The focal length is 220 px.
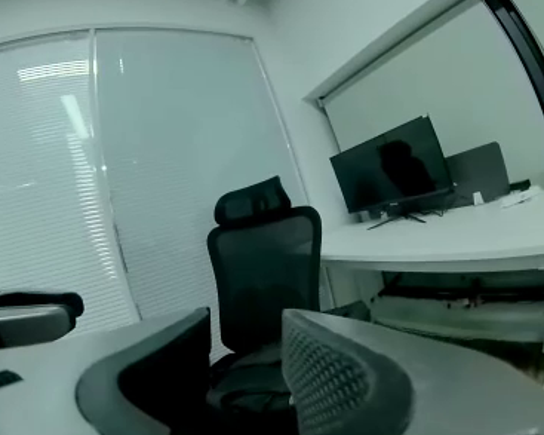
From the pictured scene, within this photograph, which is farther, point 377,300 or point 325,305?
point 377,300

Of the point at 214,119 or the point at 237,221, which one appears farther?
the point at 214,119

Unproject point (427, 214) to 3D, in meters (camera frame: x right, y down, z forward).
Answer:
(0.842, -0.004, 1.119)

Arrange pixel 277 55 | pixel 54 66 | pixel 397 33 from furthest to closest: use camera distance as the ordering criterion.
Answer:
1. pixel 277 55
2. pixel 397 33
3. pixel 54 66

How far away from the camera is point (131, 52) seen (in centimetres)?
99.2

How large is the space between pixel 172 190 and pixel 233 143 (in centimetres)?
48.5

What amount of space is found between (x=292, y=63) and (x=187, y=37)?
88.6 centimetres

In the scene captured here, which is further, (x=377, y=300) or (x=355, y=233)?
(x=377, y=300)

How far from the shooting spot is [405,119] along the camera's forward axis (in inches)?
50.24

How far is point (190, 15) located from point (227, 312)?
2.00m

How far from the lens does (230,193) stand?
1.03 m

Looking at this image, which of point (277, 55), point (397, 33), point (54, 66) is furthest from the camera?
point (277, 55)

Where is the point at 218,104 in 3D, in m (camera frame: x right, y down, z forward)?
(-0.326, -0.714, 1.286)

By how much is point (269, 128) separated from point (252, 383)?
1.43m

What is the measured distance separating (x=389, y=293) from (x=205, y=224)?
165.5 cm

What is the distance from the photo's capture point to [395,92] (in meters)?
1.27

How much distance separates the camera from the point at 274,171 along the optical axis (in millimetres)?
1450

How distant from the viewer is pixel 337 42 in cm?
129.4

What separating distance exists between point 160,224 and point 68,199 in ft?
1.51

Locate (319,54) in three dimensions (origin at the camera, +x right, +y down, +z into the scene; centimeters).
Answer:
(38.9, -120.2, 143.6)

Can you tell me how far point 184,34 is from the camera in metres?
1.21

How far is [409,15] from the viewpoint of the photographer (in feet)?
2.94

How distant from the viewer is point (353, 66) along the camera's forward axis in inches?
52.98
